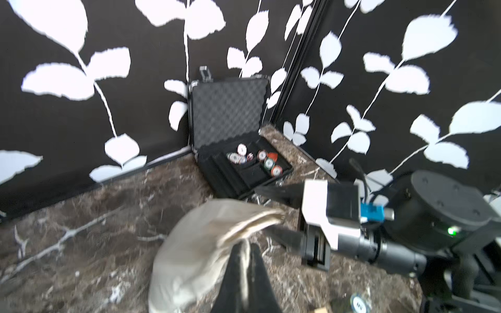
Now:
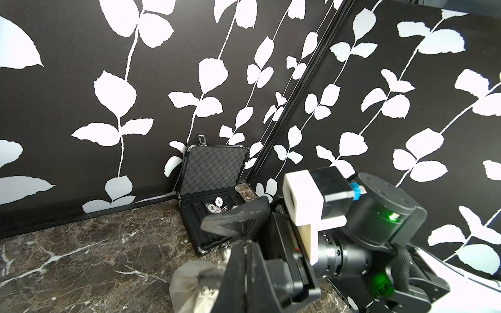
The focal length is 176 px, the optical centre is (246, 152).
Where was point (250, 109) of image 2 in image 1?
[265, 15]
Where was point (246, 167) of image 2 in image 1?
[268, 105]
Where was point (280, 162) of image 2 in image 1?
[311, 91]
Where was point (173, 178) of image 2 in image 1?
[185, 130]
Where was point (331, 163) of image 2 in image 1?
[387, 77]
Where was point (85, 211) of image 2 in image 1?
[96, 180]
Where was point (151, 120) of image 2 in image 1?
[126, 51]
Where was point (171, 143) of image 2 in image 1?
[166, 84]
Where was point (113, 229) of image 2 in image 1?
[128, 195]
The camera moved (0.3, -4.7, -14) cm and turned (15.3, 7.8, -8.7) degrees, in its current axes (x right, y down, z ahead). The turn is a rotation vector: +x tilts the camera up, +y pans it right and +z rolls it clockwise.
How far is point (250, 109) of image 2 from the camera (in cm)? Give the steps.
Match in image 1: (265, 15)
Lens distortion: small, but non-square pixels can throw off triangulation
Estimated depth ≈ 74.0 cm
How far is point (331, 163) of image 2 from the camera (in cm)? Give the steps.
Match in image 1: (387, 77)
Lens distortion: small, but non-square pixels can throw off triangulation
Estimated depth ≈ 78.0 cm
